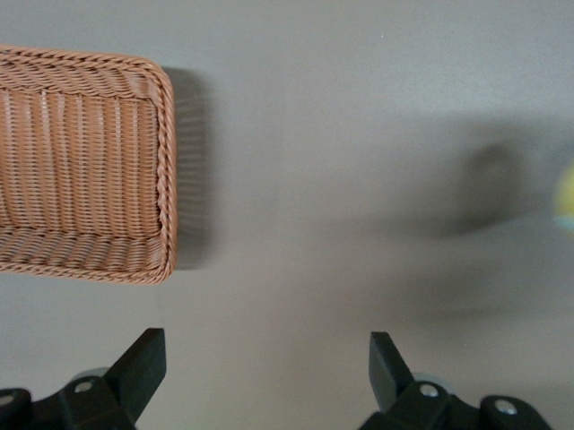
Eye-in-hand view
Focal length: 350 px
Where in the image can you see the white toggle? There isn't a white toggle in this view.
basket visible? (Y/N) Y
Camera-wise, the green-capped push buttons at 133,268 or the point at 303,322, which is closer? I don't see the green-capped push buttons anywhere in the frame.
